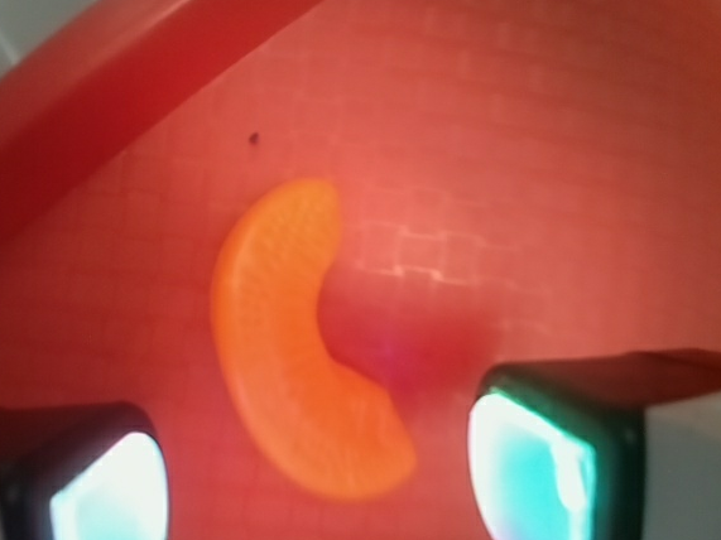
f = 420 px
Question: From the point at x=655, y=11, how far is the point at x=602, y=106 (centimeters)? Roughly is fine. Write numbers in words.
Answer: Four centimetres

Question: what is distance of the point at x=216, y=504 to the camera
(Unit: centimeters) Roughly is fine. Write numbers in words.
Answer: Nine centimetres

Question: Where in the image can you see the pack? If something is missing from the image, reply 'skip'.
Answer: skip

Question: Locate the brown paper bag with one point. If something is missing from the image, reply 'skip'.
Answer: skip

